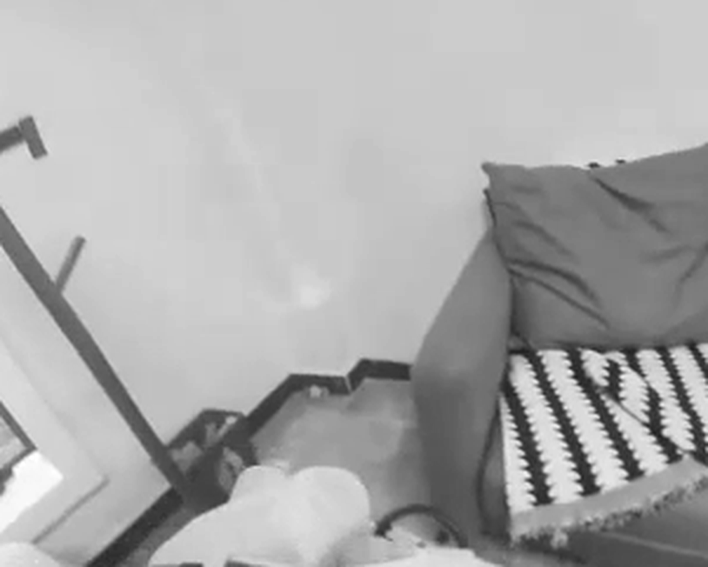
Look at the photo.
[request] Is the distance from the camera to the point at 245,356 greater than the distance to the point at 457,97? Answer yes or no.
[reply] yes
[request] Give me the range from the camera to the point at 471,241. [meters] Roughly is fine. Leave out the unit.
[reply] 1.03
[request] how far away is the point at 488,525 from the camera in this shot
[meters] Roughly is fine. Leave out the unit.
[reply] 0.53
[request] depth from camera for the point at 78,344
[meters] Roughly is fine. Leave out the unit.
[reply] 0.38
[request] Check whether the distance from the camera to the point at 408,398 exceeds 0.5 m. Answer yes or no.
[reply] yes
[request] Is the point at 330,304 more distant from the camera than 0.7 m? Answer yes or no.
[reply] yes
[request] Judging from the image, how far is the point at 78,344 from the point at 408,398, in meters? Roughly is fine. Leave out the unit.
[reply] 1.07
